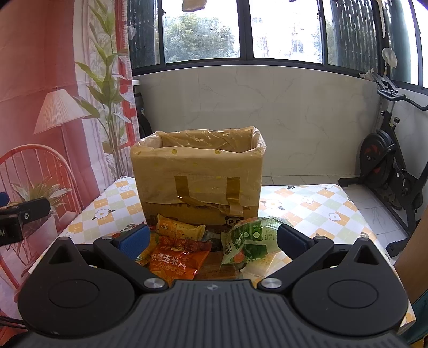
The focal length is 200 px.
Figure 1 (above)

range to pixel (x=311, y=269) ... 6 cm
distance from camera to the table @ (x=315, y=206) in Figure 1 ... 57 cm
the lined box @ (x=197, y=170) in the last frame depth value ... 42 cm
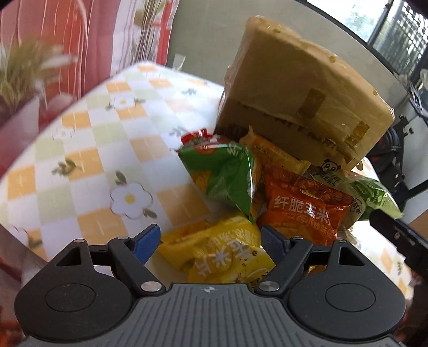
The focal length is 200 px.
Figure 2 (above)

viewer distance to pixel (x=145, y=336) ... 4 cm
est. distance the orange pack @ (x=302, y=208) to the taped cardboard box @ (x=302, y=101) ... 17 cm
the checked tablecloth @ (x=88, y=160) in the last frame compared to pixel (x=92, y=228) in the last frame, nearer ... pixel (x=92, y=228) in the last frame
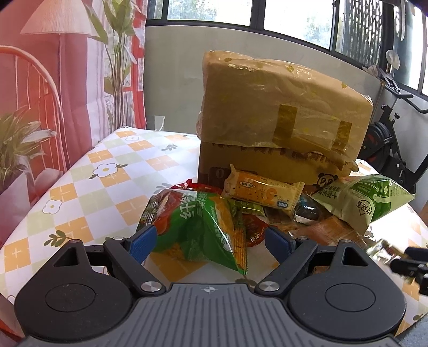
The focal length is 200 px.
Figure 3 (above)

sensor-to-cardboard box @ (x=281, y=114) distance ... 27 cm
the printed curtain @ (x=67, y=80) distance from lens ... 33 cm
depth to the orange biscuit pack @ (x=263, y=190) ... 30 cm
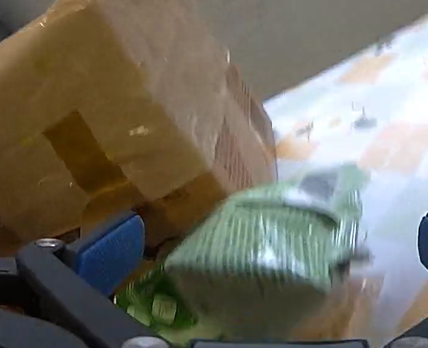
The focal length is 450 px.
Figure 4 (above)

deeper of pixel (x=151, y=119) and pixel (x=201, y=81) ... pixel (x=201, y=81)
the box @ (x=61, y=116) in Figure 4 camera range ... 25 cm
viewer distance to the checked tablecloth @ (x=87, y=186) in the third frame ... 33 cm
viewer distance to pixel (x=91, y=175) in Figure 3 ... 36 cm
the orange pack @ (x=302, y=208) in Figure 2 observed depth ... 22 cm
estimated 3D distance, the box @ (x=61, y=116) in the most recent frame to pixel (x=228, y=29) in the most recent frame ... 133 cm
